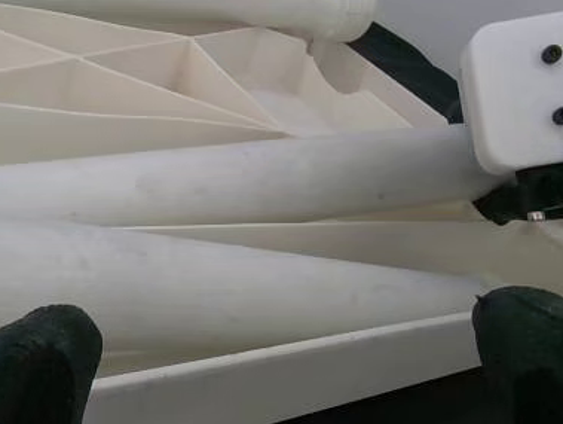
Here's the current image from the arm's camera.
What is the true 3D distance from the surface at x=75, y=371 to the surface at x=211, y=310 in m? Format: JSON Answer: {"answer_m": 0.072}
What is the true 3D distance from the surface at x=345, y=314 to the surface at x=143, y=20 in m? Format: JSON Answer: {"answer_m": 0.263}
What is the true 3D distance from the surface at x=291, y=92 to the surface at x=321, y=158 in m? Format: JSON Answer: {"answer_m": 0.264}
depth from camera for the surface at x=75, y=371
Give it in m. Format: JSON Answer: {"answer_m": 0.084}
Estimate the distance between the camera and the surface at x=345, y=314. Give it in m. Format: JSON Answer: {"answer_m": 0.176}
